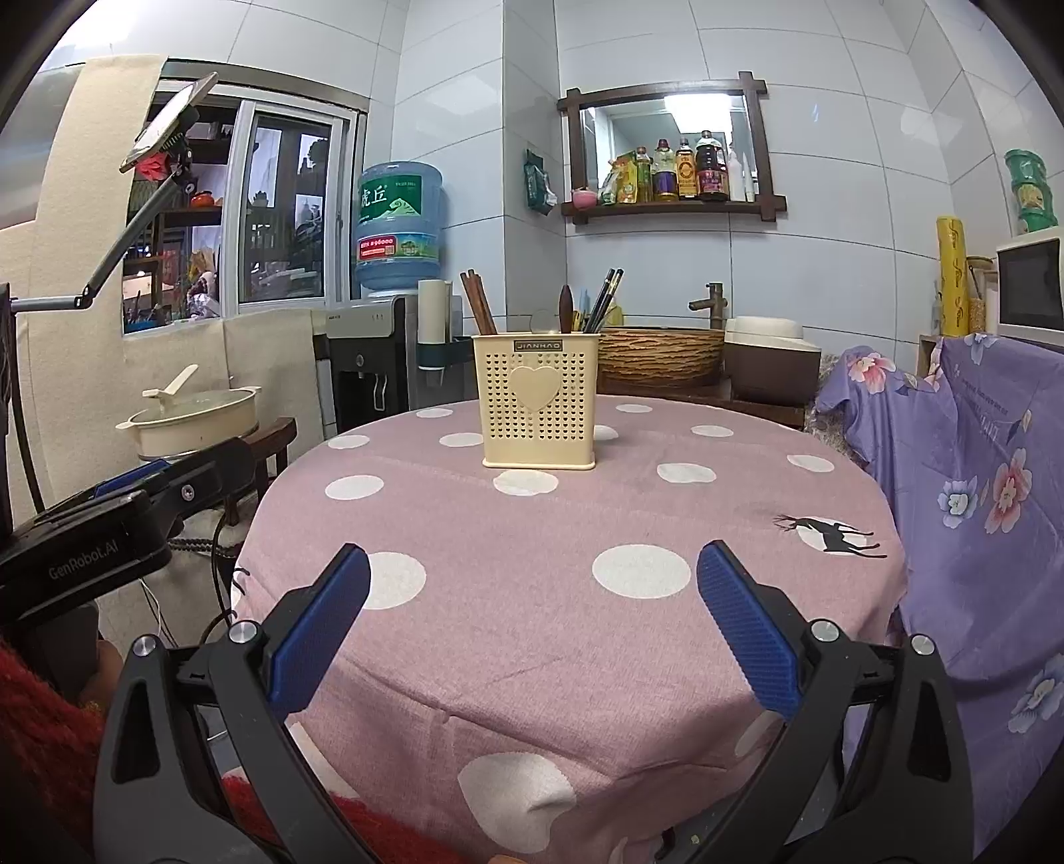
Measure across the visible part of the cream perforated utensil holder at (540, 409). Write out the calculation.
Real span ≈ 12.9 cm
Edge pixels: (479, 400), (594, 401)
Span in the image = √((594 - 479)² + (401 - 400)²) = 115 px
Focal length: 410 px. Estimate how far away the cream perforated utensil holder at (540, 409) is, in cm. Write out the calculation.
Depth = focal length · real span / span in the image = 410 · 12.9 / 115 = 46.0 cm
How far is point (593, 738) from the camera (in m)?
0.147
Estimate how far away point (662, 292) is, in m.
1.277
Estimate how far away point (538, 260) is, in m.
1.247
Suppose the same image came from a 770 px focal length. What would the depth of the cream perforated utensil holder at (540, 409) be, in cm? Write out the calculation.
Depth = focal length · real span / span in the image = 770 · 12.9 / 115 = 86.4 cm
